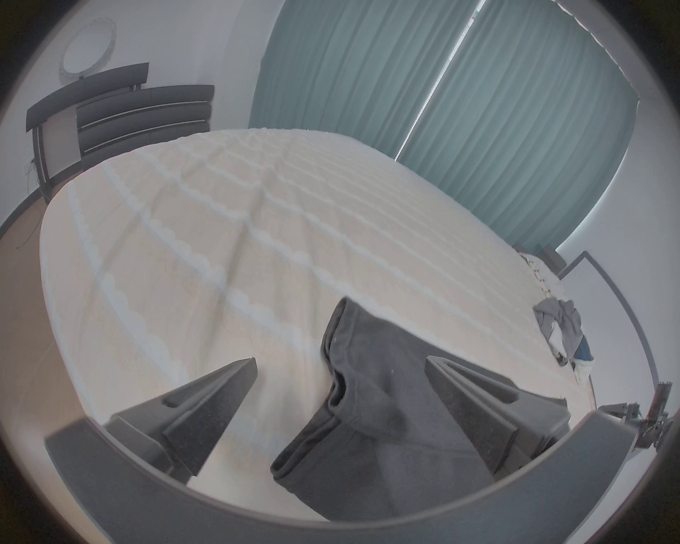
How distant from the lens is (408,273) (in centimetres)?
26.5

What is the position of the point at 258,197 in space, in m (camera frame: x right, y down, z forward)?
(-0.117, -0.109, 0.243)

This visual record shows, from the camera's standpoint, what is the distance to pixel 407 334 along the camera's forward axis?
0.182m

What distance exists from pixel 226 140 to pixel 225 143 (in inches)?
0.78

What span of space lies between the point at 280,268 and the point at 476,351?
28.6cm

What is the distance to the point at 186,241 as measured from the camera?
155mm

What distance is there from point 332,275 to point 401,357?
0.367 ft

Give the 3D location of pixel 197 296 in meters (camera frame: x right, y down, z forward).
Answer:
(-0.117, 0.021, 0.128)

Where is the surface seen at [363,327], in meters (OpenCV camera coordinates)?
(0.024, 0.054, 0.172)

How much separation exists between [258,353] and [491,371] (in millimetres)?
294

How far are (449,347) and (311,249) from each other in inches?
8.45

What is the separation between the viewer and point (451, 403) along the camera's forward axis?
61mm

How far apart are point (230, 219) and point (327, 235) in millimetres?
126

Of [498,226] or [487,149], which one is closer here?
[487,149]

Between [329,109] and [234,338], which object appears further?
[329,109]

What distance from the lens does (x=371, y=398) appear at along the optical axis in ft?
0.409

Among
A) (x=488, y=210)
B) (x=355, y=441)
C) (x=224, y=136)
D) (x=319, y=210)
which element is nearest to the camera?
(x=355, y=441)

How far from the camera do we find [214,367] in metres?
0.105

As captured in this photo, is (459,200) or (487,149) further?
(459,200)

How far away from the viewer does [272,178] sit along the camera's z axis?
0.975 ft

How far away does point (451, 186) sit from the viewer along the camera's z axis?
127.4 centimetres

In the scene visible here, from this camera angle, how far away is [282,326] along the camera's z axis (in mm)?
147

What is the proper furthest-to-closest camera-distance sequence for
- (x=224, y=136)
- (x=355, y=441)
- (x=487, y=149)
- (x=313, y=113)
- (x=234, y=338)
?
(x=313, y=113) → (x=487, y=149) → (x=224, y=136) → (x=234, y=338) → (x=355, y=441)
